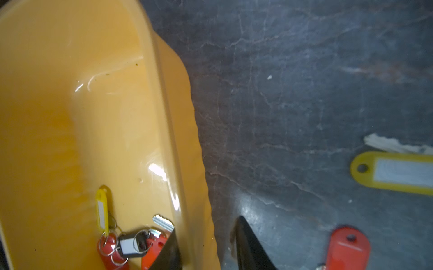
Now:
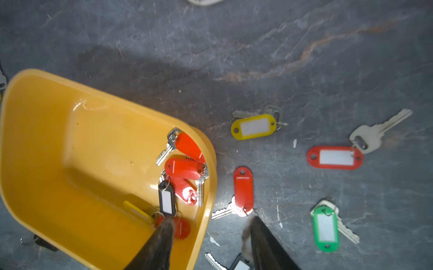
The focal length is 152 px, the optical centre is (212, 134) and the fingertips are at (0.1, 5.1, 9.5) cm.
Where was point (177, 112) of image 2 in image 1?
[255, 111]
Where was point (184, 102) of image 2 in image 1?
[273, 98]
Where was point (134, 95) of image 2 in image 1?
[189, 69]
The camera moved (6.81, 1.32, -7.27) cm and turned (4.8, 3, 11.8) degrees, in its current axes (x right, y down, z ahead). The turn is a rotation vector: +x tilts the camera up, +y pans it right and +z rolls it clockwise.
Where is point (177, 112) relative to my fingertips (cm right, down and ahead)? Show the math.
Same point in image 1: (255, 111)
Lens distortion: small
With the camera's turn undone = (255, 111) rotated by (-4.8, -3, -11.8) degrees = (242, 117)
Parallax in x = 242 - 177 = 65 px
Pixels from centre = 242 - 212 = 30 px
Depth = (focal length * move right - pixels from centre * move ahead) / parallax = (152 * 6.81 - 30 * (-7.27)) / 65 = (1035.12 - (-218.1)) / 65 = 1253.22 / 65 = 19.3 cm
Right of the camera: about -4.5 cm
Down from the camera: about -2.6 cm
Offset = (right, down, depth) - fingertips = (-4.5, -2.6, 19.3) - (0.1, 5.1, 9.5) = (-4.6, -7.7, 9.8) cm
Between the fingers? no
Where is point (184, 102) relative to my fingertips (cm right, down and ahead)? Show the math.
Same point in image 1: (273, 98)
Lens distortion: small
With the camera's turn undone = (273, 98) rotated by (-4.8, -3, -11.8) degrees = (256, 101)
Parallax in x = 256 - 184 = 72 px
Pixels from centre = 256 - 212 = 44 px
Depth = (focal length * move right - pixels from centre * move ahead) / parallax = (152 * 6.81 - 44 * (-7.27)) / 72 = (1035.12 - (-319.88)) / 72 = 1355 / 72 = 18.8 cm
Right of the camera: about -3.4 cm
Down from the camera: about -3.7 cm
Offset = (right, down, depth) - fingertips = (-3.4, -3.7, 18.8) - (0.1, 5.1, 9.5) = (-3.5, -8.8, 9.3) cm
Between the fingers? no
